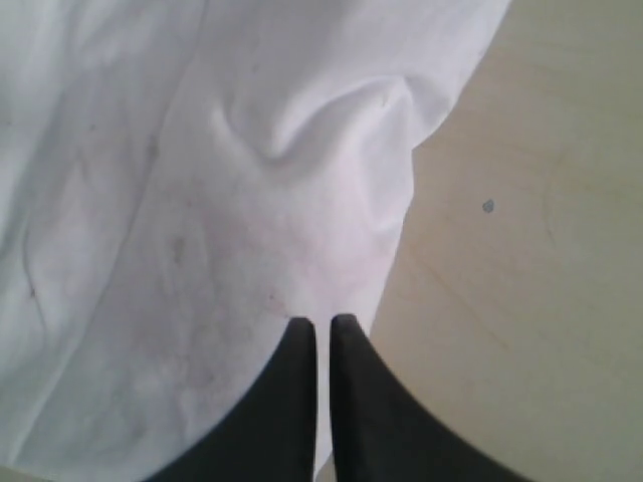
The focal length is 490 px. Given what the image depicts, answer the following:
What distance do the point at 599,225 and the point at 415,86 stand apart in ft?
0.29

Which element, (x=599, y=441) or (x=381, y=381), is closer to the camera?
(x=381, y=381)

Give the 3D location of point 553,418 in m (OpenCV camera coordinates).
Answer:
(0.087, 0.074, 0.188)

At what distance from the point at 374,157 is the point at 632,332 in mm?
118

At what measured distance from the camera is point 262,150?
16.0 cm

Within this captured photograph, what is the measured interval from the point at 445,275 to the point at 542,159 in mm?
57

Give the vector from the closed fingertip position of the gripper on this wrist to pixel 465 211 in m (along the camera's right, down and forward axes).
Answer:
(0.055, -0.037, 0.074)

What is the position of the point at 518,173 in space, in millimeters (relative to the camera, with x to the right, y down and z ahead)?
(75, -18, 189)

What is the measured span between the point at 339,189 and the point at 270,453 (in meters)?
0.10

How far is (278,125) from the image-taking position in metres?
0.16

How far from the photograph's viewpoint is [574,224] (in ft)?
0.61

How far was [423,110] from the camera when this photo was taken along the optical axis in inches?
6.67

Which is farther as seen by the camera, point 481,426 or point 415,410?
point 481,426

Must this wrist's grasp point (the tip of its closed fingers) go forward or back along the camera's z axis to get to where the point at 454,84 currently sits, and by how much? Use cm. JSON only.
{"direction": "forward", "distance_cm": 4.3}

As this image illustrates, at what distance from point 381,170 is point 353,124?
2.0 centimetres

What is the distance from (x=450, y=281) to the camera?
0.647ft

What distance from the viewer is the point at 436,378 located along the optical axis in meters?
0.20

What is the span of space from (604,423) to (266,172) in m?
0.15

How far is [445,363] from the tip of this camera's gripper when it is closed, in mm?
96

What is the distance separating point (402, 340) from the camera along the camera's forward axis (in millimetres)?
203

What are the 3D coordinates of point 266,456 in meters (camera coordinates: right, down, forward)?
(-0.007, 0.031, 0.065)

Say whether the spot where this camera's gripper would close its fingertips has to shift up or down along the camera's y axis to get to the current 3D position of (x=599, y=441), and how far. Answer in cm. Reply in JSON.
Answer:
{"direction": "down", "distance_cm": 4.8}

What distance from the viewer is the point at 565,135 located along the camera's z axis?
18.3 centimetres

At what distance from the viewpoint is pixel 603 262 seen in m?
0.19
